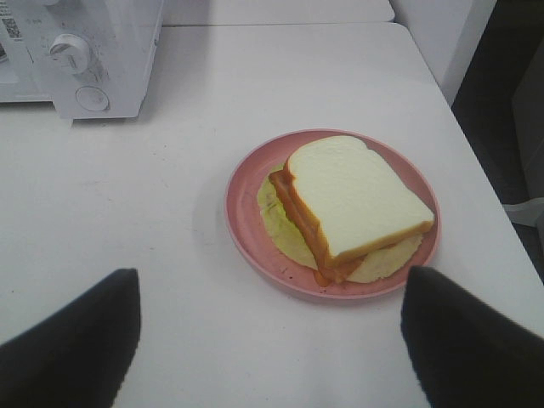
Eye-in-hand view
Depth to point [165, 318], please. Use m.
0.371
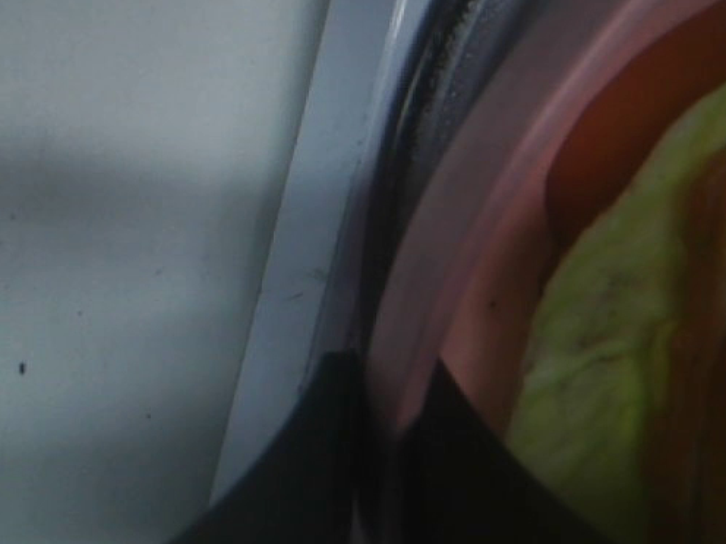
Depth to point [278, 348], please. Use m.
0.159
